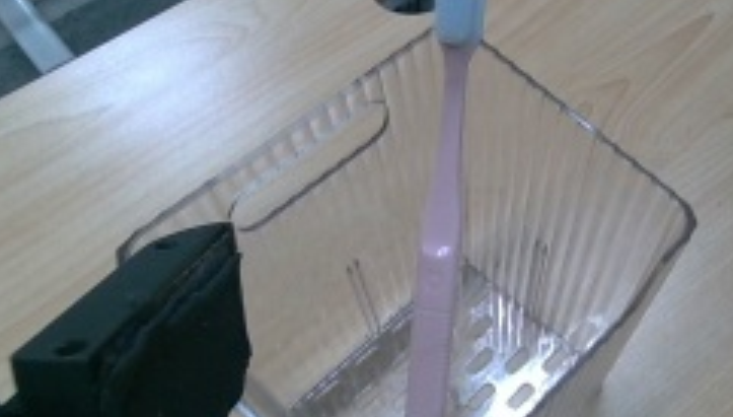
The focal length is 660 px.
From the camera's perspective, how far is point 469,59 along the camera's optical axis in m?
0.18

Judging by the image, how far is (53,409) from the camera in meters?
0.07

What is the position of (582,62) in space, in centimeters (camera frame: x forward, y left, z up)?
(33.5, -11.1, 7.5)

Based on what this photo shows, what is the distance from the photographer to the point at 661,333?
24.3cm

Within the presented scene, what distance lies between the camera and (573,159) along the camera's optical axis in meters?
0.18

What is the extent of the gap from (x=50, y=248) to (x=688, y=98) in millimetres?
305

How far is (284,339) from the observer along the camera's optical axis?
0.23m

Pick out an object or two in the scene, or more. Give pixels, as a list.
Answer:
- clear ribbed holder [548, 211]

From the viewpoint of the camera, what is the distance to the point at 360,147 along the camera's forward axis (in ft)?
0.64

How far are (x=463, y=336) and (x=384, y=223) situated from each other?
65 millimetres

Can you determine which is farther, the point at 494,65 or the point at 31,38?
the point at 31,38

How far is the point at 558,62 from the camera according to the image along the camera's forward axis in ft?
1.11

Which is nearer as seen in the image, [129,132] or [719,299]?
[719,299]

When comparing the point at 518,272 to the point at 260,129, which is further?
the point at 260,129

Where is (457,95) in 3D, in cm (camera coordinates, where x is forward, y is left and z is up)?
(18.4, -2.6, 3.1)

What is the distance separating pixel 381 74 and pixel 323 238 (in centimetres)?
5.3

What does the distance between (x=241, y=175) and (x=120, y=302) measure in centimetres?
9.9

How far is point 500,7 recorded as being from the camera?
1.207ft
